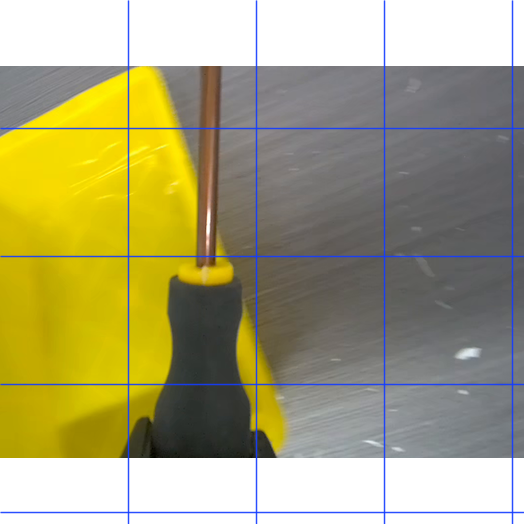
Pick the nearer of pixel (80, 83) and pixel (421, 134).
pixel (421, 134)
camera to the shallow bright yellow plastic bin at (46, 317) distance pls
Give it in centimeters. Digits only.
24.9
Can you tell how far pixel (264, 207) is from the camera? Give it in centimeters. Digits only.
26.0
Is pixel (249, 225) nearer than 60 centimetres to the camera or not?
yes
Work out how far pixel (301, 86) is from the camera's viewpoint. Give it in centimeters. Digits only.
27.9
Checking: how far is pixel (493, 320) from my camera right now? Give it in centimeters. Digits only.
22.8
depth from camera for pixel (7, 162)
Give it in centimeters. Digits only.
21.7
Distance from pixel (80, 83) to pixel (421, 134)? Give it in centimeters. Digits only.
31.9
